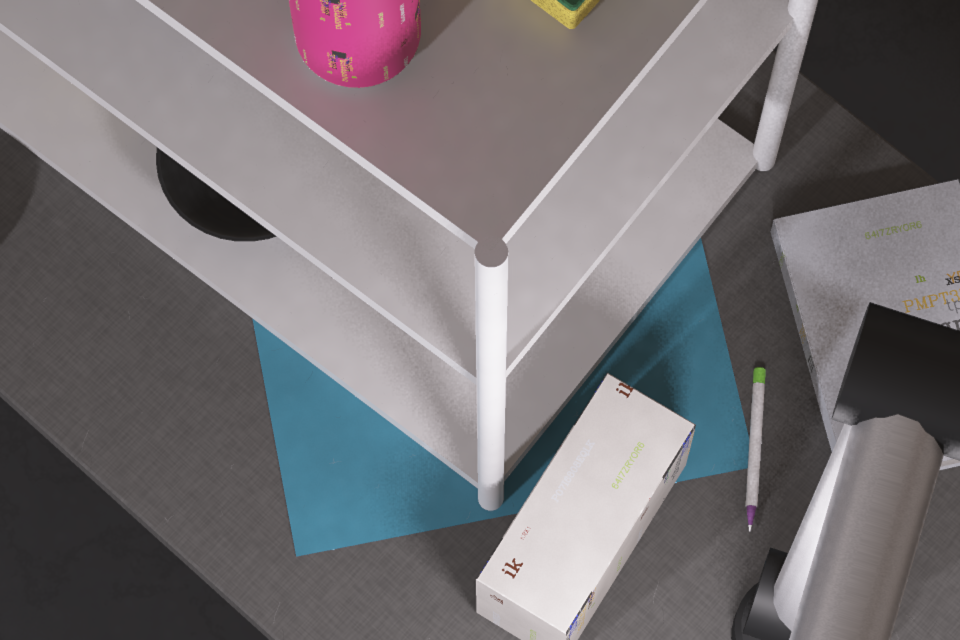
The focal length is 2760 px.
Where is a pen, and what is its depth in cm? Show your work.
Position in the image: (755, 443)
Edges: (749, 531), (759, 367)
Size in pixels = sqrt((759 - 749)**2 + (531 - 367)**2) = 164 px
Real size ~ 11.4 cm
Depth = focal length * real size / size in pixels = 2760 * 11.4 / 164 = 191.9 cm
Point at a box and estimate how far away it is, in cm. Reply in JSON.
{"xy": [584, 515], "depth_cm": 176.1}
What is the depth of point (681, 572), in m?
1.851
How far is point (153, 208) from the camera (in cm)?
191.9
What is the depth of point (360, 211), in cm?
166.3
